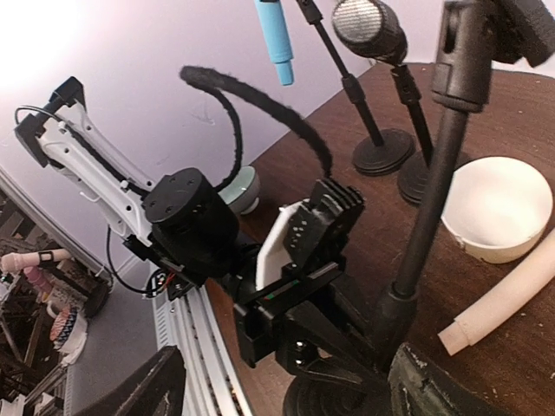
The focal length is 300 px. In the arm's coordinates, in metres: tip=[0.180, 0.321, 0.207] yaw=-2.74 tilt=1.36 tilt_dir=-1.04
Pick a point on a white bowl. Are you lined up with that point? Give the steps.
White bowl: at (498, 210)
Going straight down, the gripper lands: below the image
Offset right in the image ≈ 0.166 m
Offset up in the image ≈ 0.164 m
Image right, in the arm's axes = (cos(yaw), sin(yaw)) = (cos(-2.74), sin(-2.74)) = (-0.920, -0.391)
Image up, in the arm's axes = (-sin(yaw), cos(yaw)) = (0.391, -0.920)
Move = offset right × image right + offset up × image up = 0.166 × (-0.920, -0.391) + 0.164 × (0.391, -0.920) = (-0.089, -0.216) m
New position = tip + move = (0.180, 0.321) + (-0.089, -0.216) = (0.091, 0.105) m
Length of the move = √((-0.089)² + (-0.216)²) = 0.234 m
Lined up (within 0.02 m)? 0.234 ≥ 0.02, so no
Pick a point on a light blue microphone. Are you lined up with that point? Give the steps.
Light blue microphone: at (270, 12)
Going straight down, the gripper lands: below the image
Offset right in the image ≈ 0.038 m
Offset up in the image ≈ 0.355 m
Image right, in the arm's axes = (cos(yaw), sin(yaw)) = (cos(-2.74), sin(-2.74)) = (-0.920, -0.391)
Image up, in the arm's axes = (-sin(yaw), cos(yaw)) = (0.391, -0.920)
Move = offset right × image right + offset up × image up = 0.038 × (-0.920, -0.391) + 0.355 × (0.391, -0.920) = (0.104, -0.341) m
New position = tip + move = (0.180, 0.321) + (0.104, -0.341) = (0.284, -0.020) m
Length of the move = √(0.104² + (-0.341)²) = 0.357 m
Lined up (within 0.02 m)? 0.357 ≥ 0.02, so no
